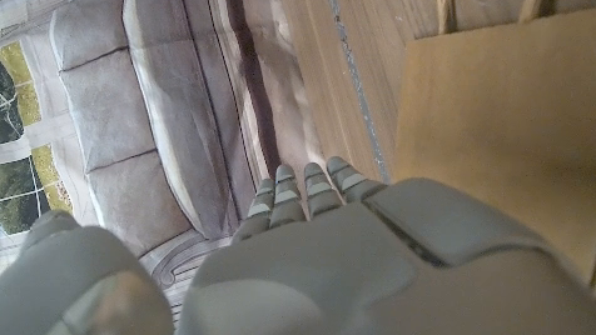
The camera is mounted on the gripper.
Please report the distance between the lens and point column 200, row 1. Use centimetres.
Point column 200, row 1 sits 51.8 centimetres from the camera.
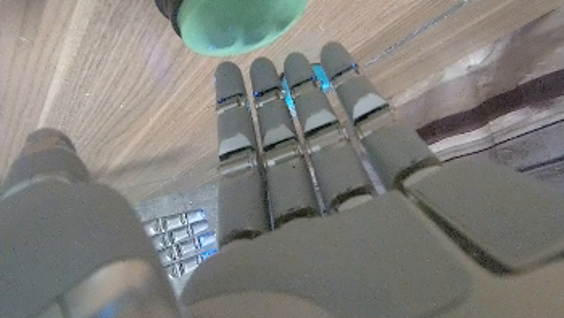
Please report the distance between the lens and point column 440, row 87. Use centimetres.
Point column 440, row 87 sits 65.5 centimetres from the camera.
